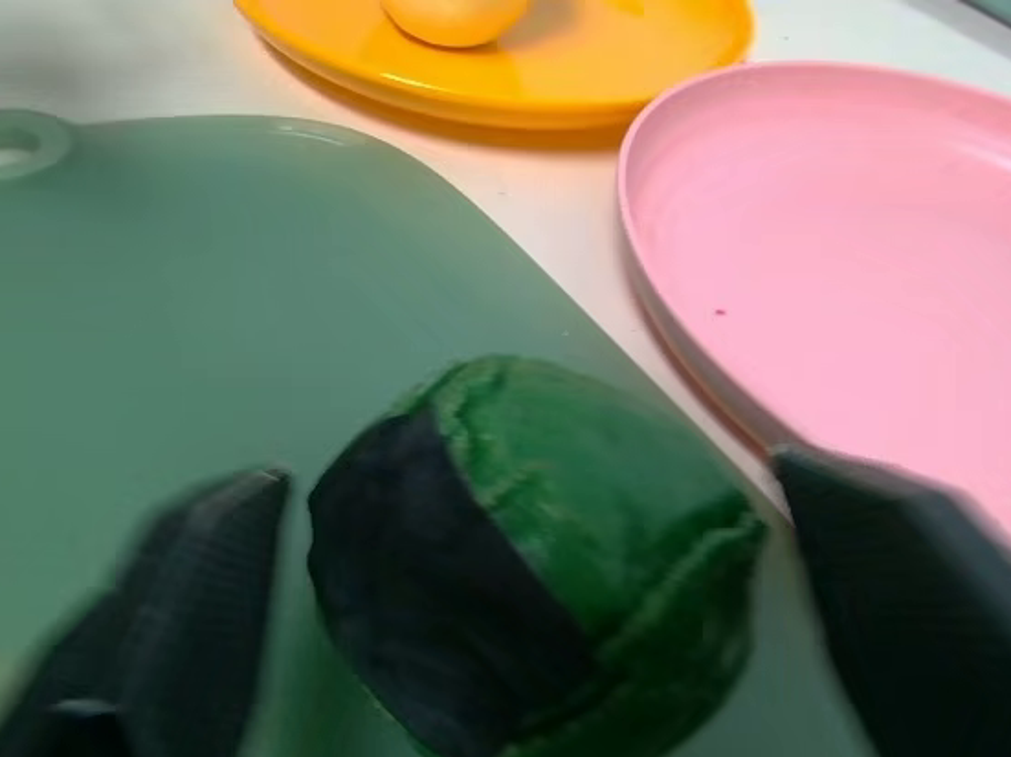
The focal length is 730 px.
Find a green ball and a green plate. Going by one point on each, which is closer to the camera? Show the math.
Green ball: pixel (534, 550), depth ≈ 7.4 cm
Green plate: pixel (290, 246), depth ≈ 18.5 cm
Comparison: 7.4 < 18.5
Answer: green ball
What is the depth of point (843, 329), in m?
0.192
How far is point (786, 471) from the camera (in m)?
0.097
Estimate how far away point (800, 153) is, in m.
0.244
